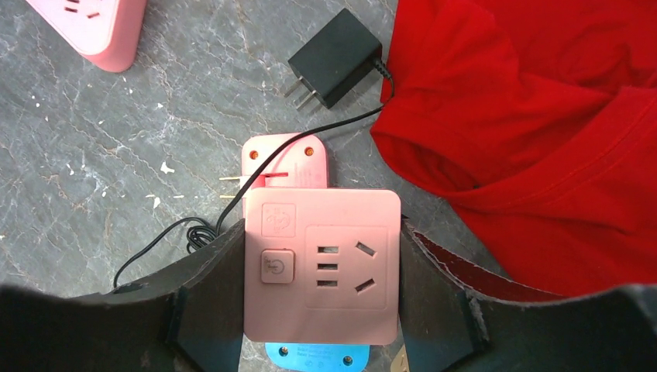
| the pink adapter located at (322, 232) z distance from camera | 12.3cm |
| the plug located at (336, 58) side-to-side offset relative to the gripper | right 0.7cm |
| fingertip approach offset of the plug located at (336, 58) | 10.5cm |
